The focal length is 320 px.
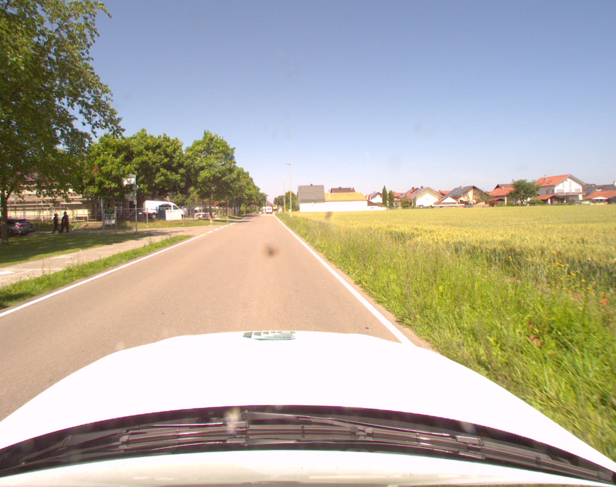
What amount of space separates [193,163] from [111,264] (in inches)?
1083

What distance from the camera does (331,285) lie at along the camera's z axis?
673 centimetres

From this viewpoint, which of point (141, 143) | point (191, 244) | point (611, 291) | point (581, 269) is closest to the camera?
point (611, 291)

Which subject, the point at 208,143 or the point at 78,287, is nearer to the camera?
the point at 78,287

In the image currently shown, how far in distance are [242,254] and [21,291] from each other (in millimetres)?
6163

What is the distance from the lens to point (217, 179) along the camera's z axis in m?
37.1

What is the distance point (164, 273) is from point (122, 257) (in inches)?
125

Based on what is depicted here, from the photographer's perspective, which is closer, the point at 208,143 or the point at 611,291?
the point at 611,291

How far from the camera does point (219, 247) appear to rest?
12.7 metres

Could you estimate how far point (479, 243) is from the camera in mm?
7818

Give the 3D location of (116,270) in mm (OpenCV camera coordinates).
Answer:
(-4926, 706, 7806)

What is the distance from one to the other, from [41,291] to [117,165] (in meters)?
26.7

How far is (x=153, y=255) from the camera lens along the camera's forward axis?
1038cm

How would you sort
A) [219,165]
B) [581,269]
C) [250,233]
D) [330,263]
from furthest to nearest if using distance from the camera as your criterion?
[219,165]
[250,233]
[330,263]
[581,269]

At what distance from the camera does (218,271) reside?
25.8 ft

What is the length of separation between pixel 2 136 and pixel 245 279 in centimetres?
1317

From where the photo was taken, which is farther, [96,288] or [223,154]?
[223,154]

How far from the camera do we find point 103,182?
93.4 ft

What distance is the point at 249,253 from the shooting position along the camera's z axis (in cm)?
1115

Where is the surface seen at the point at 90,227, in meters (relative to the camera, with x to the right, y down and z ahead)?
(-21.97, -1.53, 29.99)

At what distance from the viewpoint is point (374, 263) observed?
21.5 ft

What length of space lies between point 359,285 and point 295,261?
3257mm

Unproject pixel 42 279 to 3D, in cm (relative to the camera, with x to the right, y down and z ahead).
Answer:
(-567, 80, 630)
